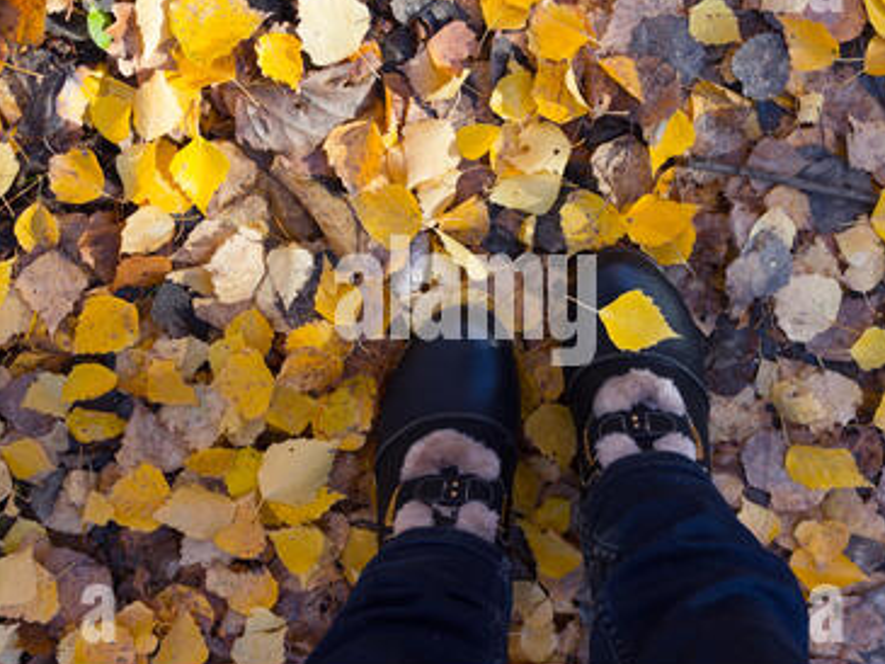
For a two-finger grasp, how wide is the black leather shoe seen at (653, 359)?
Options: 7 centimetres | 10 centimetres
10 centimetres
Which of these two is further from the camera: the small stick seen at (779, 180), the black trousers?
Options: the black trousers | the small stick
the small stick
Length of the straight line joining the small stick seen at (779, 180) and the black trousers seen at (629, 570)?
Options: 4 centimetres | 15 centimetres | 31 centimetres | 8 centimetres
31 centimetres
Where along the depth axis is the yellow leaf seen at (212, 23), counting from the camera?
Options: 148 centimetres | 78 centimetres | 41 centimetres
78 centimetres
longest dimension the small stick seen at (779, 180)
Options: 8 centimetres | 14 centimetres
14 centimetres
